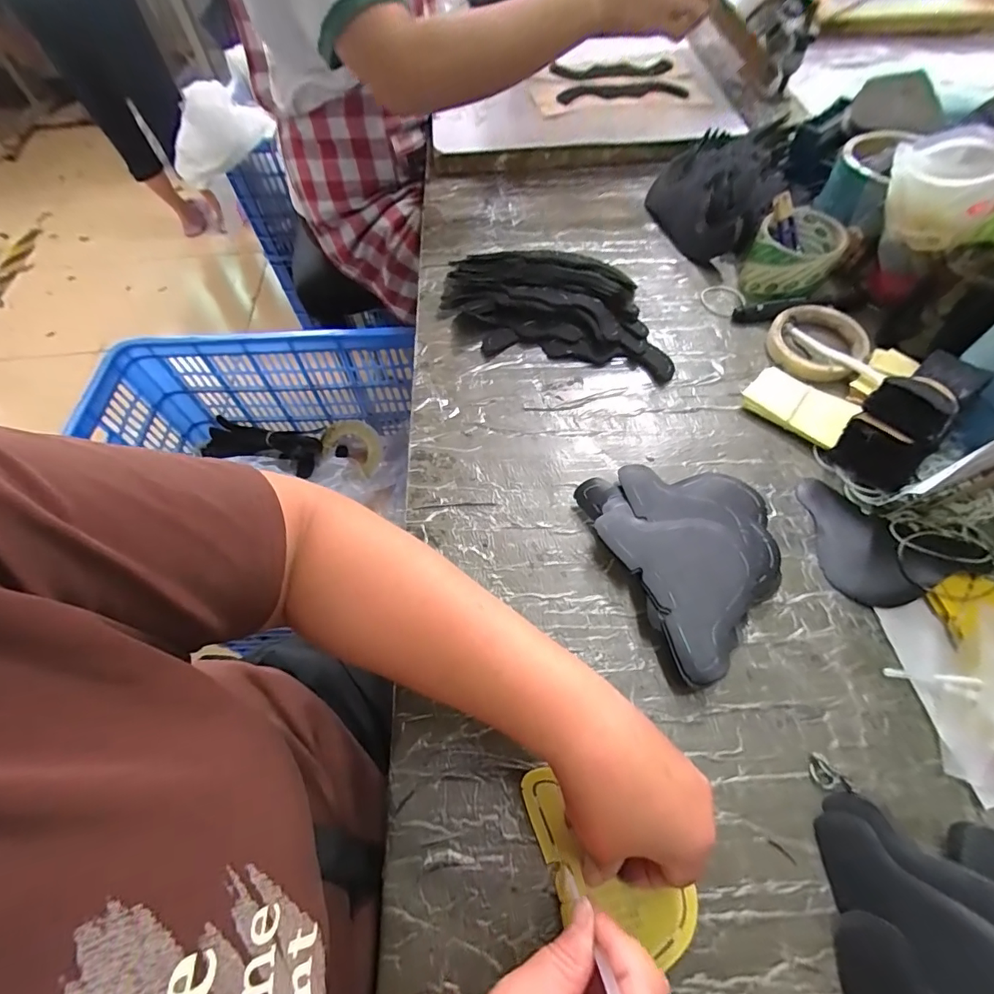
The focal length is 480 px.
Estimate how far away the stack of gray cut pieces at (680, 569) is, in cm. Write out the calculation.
Edge pixels: (595, 477), (717, 681)
Actual size ≈ 19.0 cm
Apparent size = √((717 - 595)² + (681 - 477)²) = 238 px
Depth = focal length · actual size / apparent size = 480 · 19.0 / 238 = 38.3 cm
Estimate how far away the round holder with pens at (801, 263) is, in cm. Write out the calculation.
Edge pixels: (745, 254), (844, 254)
Actual size ≈ 11.0 cm
Apparent size = 844 - 745 = 99 px
Depth = focal length · actual size / apparent size = 480 · 11.0 / 99 = 53.3 cm
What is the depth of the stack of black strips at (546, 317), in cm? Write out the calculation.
Edge pixels: (441, 296), (648, 330)
Actual size ≈ 23.6 cm
Apparent size = √((648 - 441)² + (330 - 296)²) = 210 px
Depth = focal length · actual size / apparent size = 480 · 23.6 / 210 = 53.9 cm
